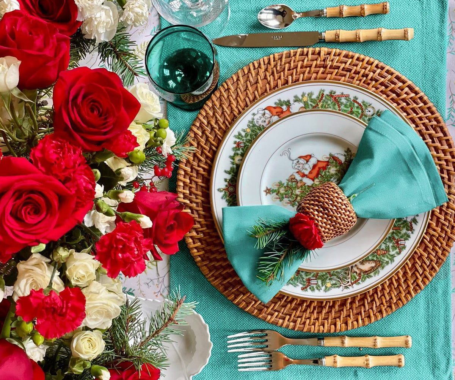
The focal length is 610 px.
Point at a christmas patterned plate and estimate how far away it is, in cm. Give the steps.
Position in the image: (277, 111)
Edges: (264, 97), (372, 286)
Span in the image = √((372 − 264)² + (286 − 97)²) = 218 px
Real span ≈ 26.5 cm
Distance from the camera = focal length × real span ÷ span in the image = 610 × 26.5 ÷ 218 = 74.2 cm
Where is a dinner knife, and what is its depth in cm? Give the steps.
Position in the image: (313, 37)
Edges: (212, 41), (412, 33)
Span in the image = √((412 − 212)² + (41 − 33)²) = 200 px
Real span ≈ 25.1 cm
Distance from the camera = focal length × real span ÷ span in the image = 610 × 25.1 ÷ 200 = 76.6 cm
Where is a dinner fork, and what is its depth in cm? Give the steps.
Position in the image: (280, 341)
Edges: (227, 341), (411, 341)
Span in the image = 411 − 227 = 184 px
Real span ≈ 23.1 cm
Distance from the camera = focal length × real span ÷ span in the image = 610 × 23.1 ÷ 184 = 76.6 cm
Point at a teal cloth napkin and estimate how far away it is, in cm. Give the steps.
Position in the image: (368, 176)
Edges: (230, 260), (428, 151)
Span in the image = √((428 − 230)² + (260 − 151)²) = 226 px
Real span ≈ 26.6 cm
Distance from the camera = focal length × real span ÷ span in the image = 610 × 26.6 ÷ 226 = 71.8 cm
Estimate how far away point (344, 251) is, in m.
0.735
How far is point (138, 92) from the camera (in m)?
0.542
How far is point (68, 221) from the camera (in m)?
0.481
